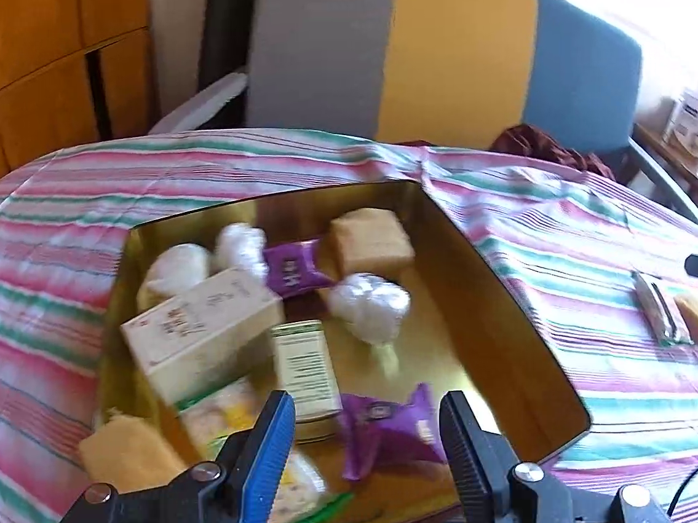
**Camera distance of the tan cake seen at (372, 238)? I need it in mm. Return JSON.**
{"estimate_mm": 307}

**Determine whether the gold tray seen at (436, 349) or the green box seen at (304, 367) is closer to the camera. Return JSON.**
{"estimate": "green box"}

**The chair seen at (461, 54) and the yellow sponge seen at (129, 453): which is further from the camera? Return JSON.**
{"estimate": "chair"}

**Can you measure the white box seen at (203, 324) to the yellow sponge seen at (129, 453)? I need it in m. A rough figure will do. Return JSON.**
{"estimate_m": 0.10}

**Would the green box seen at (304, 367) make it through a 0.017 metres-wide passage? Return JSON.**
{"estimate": false}

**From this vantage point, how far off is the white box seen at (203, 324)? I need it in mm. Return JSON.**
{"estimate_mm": 213}

